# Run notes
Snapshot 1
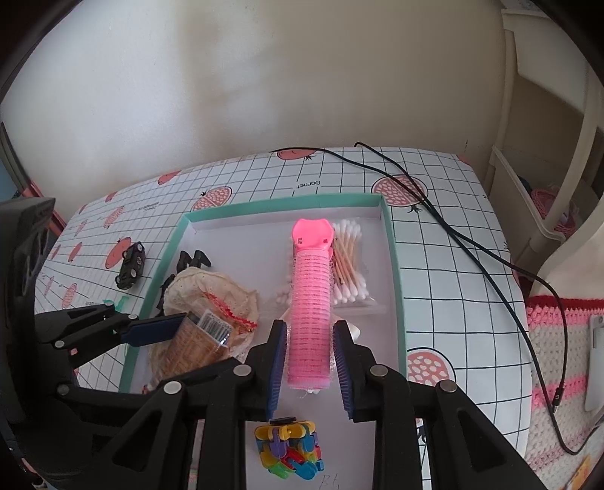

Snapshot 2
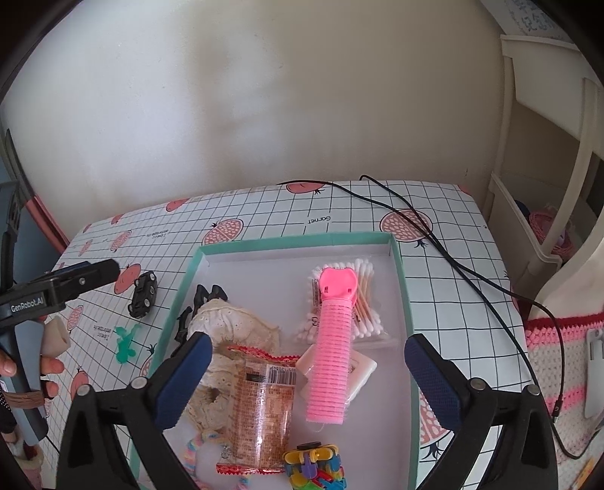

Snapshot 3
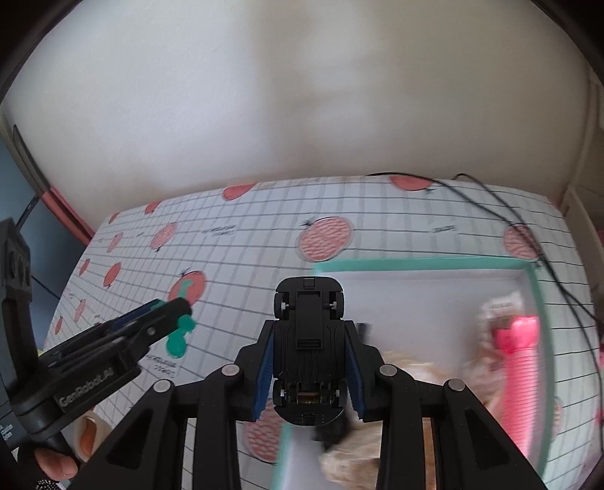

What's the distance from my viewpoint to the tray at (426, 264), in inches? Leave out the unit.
7.4

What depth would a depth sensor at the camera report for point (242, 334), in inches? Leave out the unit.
8.9

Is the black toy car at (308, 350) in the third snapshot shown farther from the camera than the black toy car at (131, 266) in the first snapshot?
nope

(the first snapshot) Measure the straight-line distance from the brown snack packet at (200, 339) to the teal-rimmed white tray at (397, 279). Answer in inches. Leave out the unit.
5.4

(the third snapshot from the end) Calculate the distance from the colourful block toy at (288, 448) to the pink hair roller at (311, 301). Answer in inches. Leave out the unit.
3.4

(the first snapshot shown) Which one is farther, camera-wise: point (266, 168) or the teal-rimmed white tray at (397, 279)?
point (266, 168)

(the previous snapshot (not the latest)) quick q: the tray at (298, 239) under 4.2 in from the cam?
nope

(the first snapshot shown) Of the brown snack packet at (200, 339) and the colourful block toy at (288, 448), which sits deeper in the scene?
brown snack packet

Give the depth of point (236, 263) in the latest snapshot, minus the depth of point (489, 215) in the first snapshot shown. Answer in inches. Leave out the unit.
3.4

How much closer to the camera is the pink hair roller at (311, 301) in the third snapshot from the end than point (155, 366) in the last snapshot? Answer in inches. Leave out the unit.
4.1

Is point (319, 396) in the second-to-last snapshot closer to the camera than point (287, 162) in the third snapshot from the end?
yep

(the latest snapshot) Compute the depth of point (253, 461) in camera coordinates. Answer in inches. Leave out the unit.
5.8

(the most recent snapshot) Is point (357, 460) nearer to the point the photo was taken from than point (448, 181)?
yep

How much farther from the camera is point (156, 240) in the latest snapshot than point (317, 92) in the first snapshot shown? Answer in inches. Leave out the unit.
3.3

